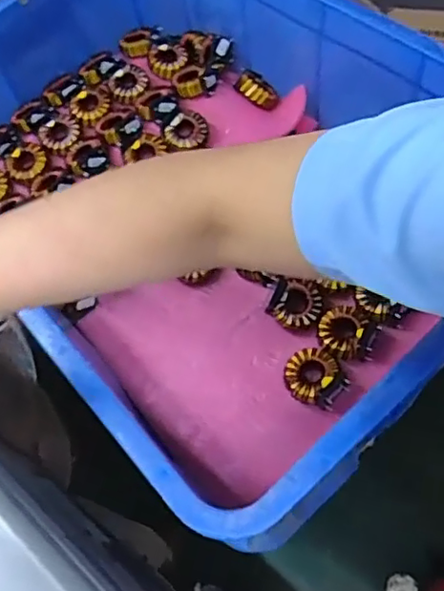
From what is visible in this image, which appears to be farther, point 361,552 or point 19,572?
point 361,552

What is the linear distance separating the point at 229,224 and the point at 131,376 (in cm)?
31.3

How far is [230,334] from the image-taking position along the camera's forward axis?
587 mm

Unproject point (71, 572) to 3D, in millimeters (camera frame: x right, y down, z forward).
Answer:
(-79, 145, 301)

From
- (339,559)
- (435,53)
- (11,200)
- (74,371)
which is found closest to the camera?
(74,371)

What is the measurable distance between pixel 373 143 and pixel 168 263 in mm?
120

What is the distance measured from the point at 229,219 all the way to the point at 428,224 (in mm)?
99

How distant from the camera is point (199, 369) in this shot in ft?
1.878

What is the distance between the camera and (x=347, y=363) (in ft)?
1.800

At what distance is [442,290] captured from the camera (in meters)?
0.245

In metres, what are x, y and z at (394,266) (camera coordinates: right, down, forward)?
(0.072, -0.012, 0.246)

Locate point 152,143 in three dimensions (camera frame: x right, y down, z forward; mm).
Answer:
(-80, -173, 647)

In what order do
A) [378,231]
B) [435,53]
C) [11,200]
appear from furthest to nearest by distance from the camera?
[11,200] > [435,53] > [378,231]

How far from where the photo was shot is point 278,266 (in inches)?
11.95

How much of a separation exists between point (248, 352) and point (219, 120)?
0.949 feet

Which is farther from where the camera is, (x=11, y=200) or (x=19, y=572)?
(x=11, y=200)

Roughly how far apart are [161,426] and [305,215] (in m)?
0.340

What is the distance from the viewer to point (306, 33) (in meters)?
0.607

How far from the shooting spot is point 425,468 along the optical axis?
1016 mm

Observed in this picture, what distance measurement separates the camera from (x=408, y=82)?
550 millimetres

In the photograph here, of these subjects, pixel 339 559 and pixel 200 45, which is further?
pixel 339 559

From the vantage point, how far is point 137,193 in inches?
11.74

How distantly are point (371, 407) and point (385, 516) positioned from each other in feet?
2.361
